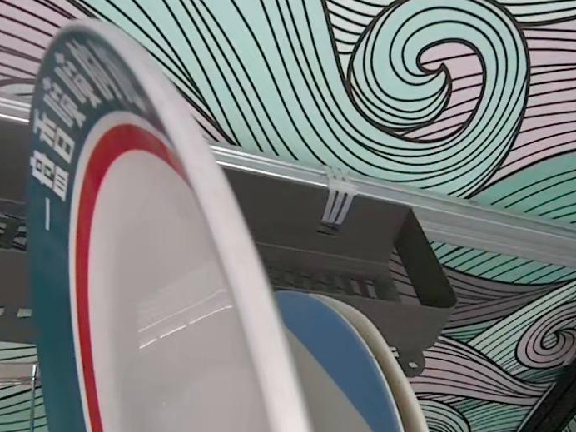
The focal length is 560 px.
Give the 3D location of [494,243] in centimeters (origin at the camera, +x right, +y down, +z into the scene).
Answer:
(18.4, 2.4, 48.5)

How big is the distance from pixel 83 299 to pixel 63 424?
0.051 m

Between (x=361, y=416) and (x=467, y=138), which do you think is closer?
(x=361, y=416)

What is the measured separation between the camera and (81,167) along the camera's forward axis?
6.29 inches

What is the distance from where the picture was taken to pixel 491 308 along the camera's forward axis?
1.923 ft

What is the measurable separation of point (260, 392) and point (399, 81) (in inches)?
15.51

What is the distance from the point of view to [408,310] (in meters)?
0.350

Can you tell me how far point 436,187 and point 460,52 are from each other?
0.363 feet

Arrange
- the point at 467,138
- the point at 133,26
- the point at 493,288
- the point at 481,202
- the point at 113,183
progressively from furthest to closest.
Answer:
the point at 493,288 → the point at 481,202 → the point at 467,138 → the point at 133,26 → the point at 113,183

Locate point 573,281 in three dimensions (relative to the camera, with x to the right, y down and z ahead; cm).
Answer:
(31.0, 6.8, 57.9)

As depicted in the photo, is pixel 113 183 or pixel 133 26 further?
pixel 133 26

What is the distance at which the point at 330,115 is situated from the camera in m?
0.445

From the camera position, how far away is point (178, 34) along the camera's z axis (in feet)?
1.316

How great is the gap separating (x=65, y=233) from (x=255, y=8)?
265mm

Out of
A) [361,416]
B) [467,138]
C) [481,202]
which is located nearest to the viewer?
[361,416]

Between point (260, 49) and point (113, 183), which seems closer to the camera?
point (113, 183)

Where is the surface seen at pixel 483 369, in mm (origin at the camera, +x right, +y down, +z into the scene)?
(236, 173, 641)

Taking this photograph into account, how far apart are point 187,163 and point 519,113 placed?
1.446ft

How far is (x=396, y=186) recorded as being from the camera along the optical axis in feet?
1.554

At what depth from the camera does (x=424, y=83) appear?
0.440m

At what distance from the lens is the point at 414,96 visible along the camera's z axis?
444mm

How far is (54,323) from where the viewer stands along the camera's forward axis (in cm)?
19.3

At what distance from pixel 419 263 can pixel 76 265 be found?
0.297 metres
